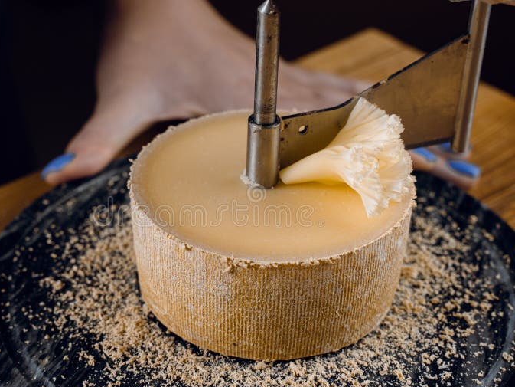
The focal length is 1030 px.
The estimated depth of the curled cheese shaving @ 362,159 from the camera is 387 mm.
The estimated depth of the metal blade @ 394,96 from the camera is 414 mm.
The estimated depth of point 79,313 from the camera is 429 mm.
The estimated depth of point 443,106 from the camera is 424 mm.
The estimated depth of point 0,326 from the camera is 422 mm.
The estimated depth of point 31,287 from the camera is 443 mm.
